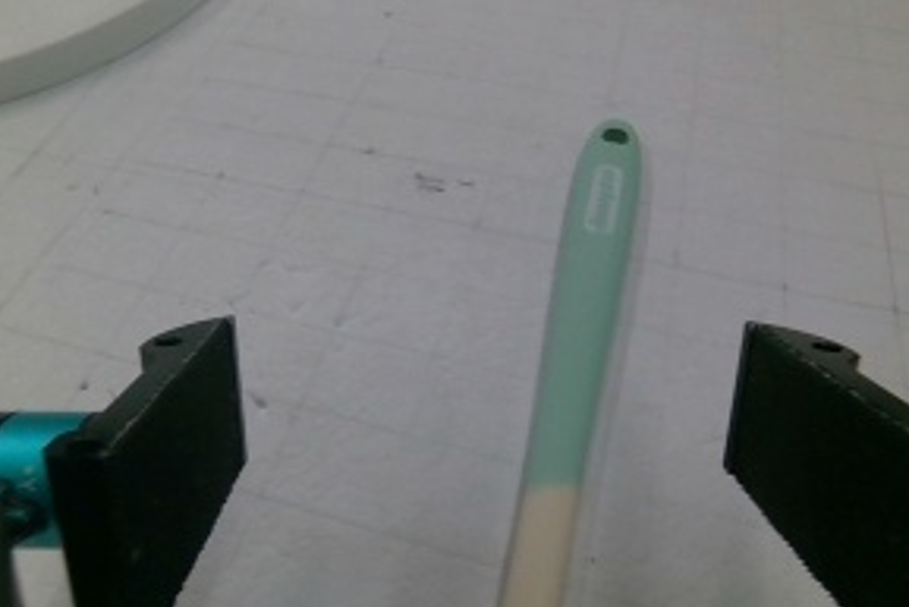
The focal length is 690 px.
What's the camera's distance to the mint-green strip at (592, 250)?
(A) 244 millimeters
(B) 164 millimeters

(B) 164 millimeters

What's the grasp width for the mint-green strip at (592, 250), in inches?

0.6 inches

